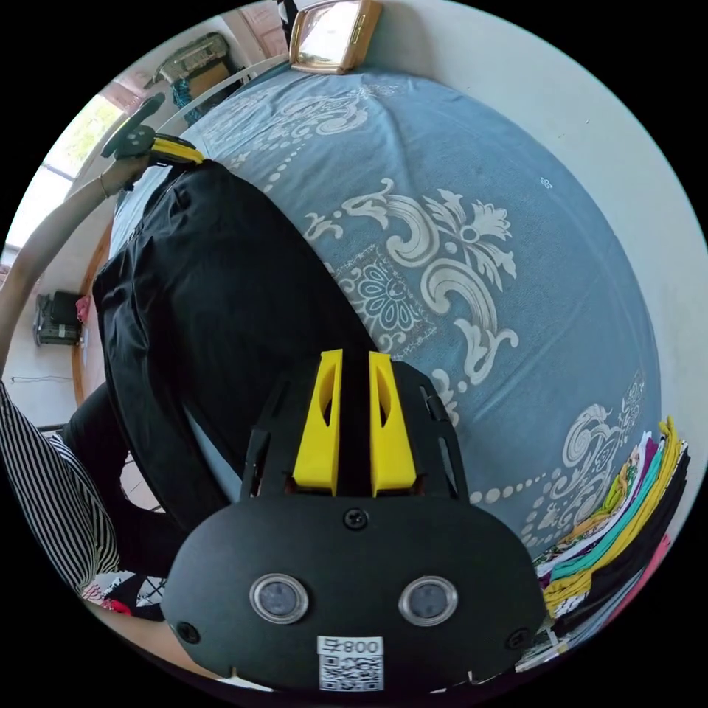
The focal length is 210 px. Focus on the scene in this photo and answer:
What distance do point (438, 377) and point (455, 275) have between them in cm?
10.2

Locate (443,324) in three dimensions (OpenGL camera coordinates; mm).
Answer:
(84, 34, -182)

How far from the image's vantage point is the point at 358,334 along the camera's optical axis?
0.19 meters

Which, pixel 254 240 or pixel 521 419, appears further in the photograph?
pixel 254 240

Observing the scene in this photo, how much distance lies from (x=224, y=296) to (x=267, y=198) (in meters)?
0.14

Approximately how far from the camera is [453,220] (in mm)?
179

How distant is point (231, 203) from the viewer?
0.682 feet

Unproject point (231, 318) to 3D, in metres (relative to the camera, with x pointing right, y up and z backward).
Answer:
(-0.139, 0.047, -0.206)

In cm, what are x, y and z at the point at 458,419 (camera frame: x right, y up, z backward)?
(10.0, -5.7, -17.9)

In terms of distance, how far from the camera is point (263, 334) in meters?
0.20

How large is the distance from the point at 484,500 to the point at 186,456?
1.263 ft

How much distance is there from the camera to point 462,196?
176 millimetres

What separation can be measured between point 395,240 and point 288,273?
116 millimetres

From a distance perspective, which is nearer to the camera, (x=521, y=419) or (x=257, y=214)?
(x=521, y=419)

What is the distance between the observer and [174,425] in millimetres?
217

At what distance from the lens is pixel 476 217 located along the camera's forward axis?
0.17 m

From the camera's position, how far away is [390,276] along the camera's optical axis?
18.9cm

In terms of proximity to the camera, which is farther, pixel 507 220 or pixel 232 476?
pixel 232 476

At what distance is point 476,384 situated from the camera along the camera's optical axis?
0.18 meters

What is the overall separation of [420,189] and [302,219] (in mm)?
141

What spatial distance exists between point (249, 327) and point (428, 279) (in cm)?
19.0
